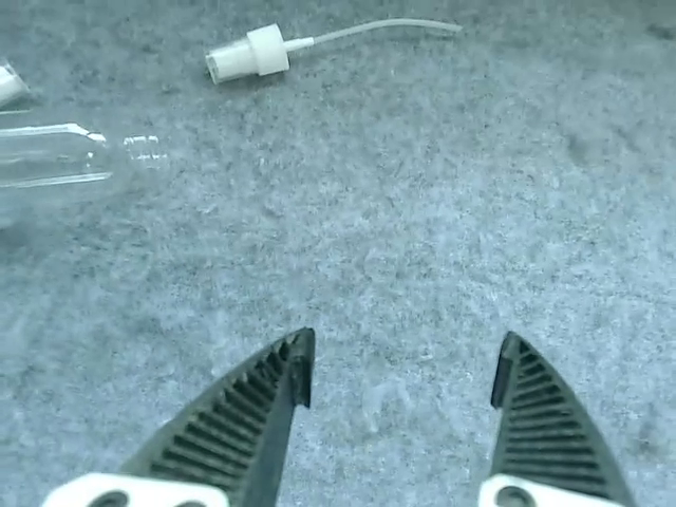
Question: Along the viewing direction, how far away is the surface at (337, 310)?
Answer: around 23.0 centimetres

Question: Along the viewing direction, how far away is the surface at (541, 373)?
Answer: around 10.8 centimetres

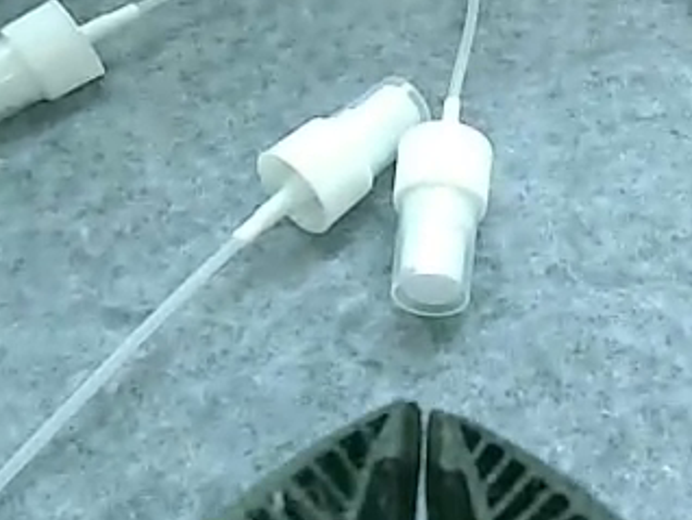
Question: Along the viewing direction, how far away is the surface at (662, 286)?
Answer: around 21.4 centimetres

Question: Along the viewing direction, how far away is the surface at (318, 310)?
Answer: around 22.5 centimetres

